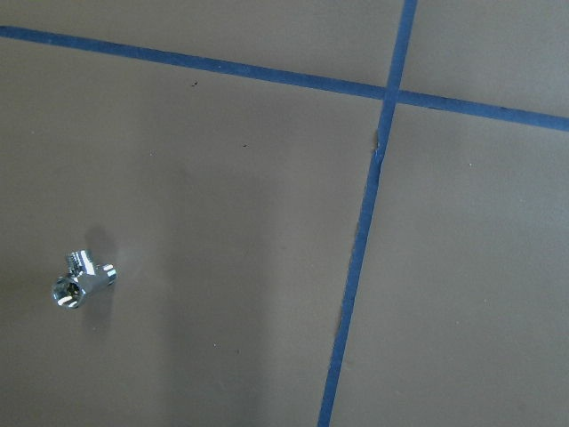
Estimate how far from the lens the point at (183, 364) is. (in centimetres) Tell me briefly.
Looks like 36.4 cm.

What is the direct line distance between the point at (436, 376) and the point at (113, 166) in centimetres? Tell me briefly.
Straight line: 32.8 cm.

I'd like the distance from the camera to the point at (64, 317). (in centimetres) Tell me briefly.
36.9 cm, roughly.

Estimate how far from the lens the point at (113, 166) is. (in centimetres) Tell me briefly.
Depth: 35.1 cm.

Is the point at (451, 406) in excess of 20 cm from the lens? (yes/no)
yes

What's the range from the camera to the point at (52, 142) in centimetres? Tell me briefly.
Estimated at 35.3 cm.

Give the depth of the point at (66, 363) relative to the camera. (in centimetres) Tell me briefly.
Somewhere near 37.3 cm.

